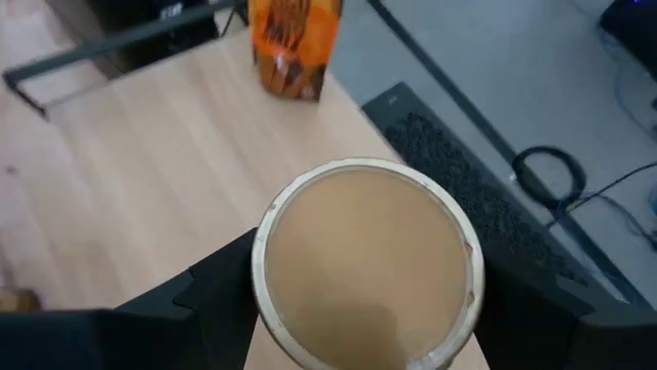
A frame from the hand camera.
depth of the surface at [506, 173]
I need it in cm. Around 133.1 centimetres.
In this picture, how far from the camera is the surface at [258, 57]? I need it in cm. Looks like 25.0 centimetres.
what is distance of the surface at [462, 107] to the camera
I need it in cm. About 143.0 centimetres from the camera.
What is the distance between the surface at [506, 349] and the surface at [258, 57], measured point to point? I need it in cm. Roughly 23.9 centimetres.
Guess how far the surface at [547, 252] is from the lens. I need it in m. 0.598 metres.
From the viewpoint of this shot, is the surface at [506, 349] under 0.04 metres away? Nope.
